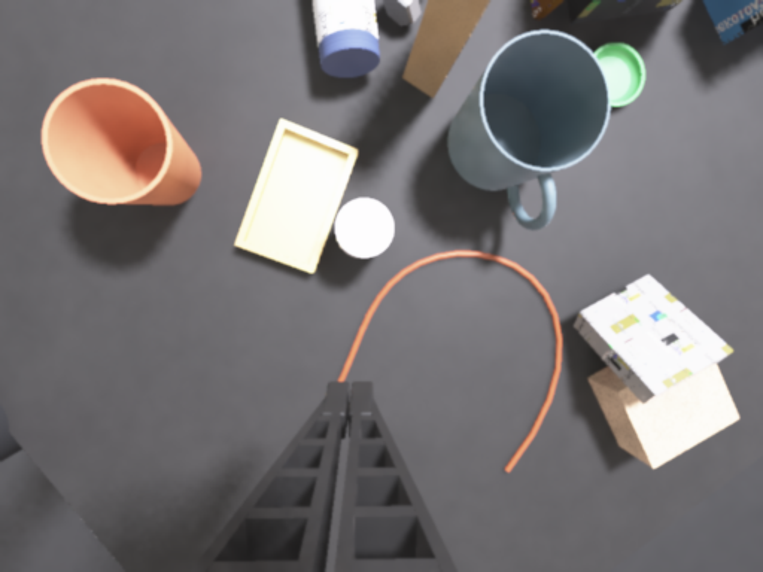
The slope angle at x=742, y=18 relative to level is 90 deg.
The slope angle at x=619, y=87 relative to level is 1 deg.
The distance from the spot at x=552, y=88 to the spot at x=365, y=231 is 200 millimeters.
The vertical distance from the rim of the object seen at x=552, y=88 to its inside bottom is 92 millimeters.
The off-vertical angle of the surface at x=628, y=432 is 1 deg.
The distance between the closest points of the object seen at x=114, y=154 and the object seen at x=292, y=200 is 48 millimeters.
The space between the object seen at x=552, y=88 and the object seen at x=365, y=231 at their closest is 84 millimeters.
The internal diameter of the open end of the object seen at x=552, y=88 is 94 millimeters.
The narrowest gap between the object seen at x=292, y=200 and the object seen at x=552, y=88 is 86 millimeters.
